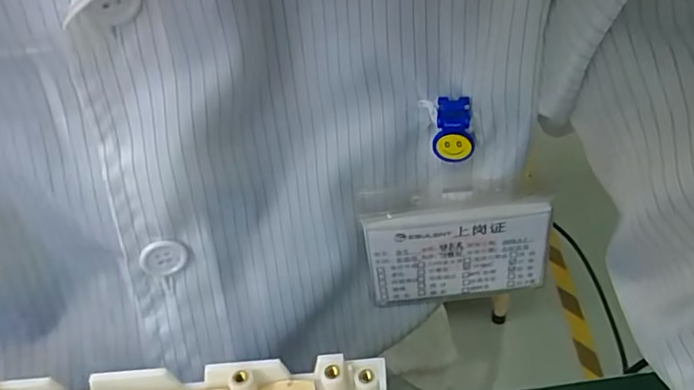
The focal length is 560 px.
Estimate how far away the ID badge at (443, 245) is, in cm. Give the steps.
Edges: (364, 247), (550, 229)
Physical size ≈ 9.7 cm
Apparent size = √((550 − 364)² + (247 − 229)²) = 187 px
Depth = focal length × physical size / apparent size = 560 × 9.7 / 187 = 29.0 cm
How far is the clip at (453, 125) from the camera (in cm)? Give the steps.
Edges: (452, 98), (454, 163)
Physical size ≈ 2.8 cm
Apparent size = √((454 − 452)² + (163 − 98)²) = 65 px
Depth = focal length × physical size / apparent size = 560 × 2.8 / 65 = 24.1 cm
